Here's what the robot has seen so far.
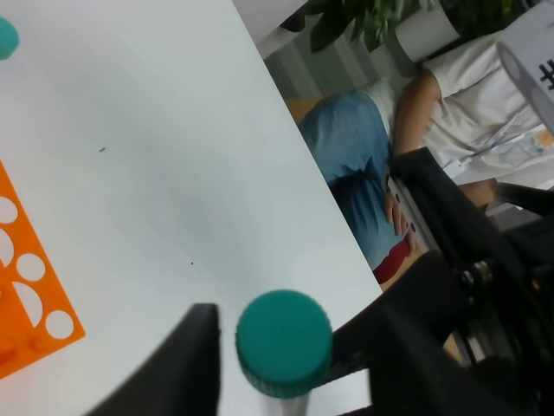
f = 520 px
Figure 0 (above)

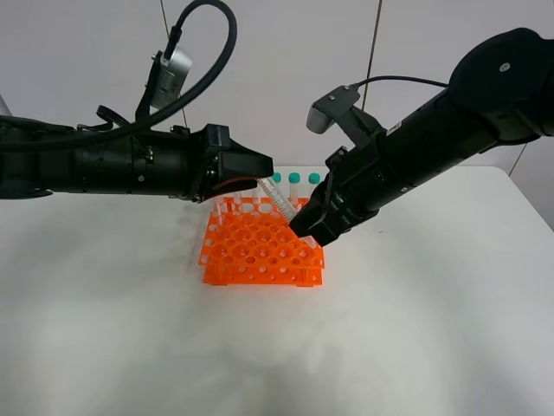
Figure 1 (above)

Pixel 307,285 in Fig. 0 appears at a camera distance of 54.8 centimetres.
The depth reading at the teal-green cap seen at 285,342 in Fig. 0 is 10.9 centimetres.
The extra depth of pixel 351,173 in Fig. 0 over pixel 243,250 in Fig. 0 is 64.6 centimetres.
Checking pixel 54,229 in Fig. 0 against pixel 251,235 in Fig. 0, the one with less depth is pixel 54,229 in Fig. 0.
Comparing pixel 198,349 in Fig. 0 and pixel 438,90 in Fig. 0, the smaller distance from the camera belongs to pixel 198,349 in Fig. 0.
